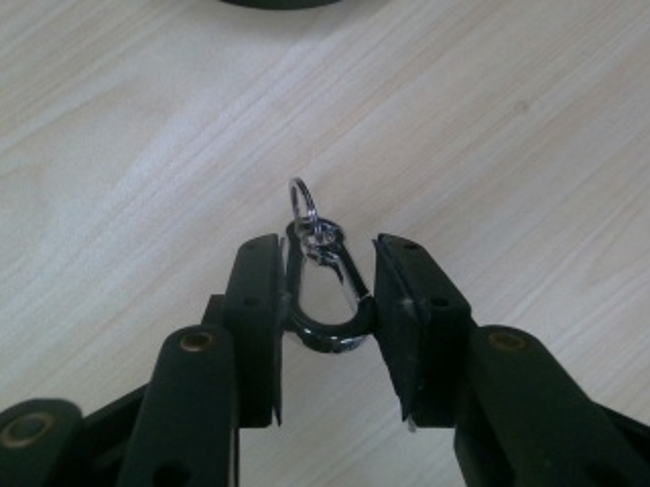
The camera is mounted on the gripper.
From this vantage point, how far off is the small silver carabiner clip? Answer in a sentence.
By my estimate, the small silver carabiner clip is 18 centimetres from the camera.
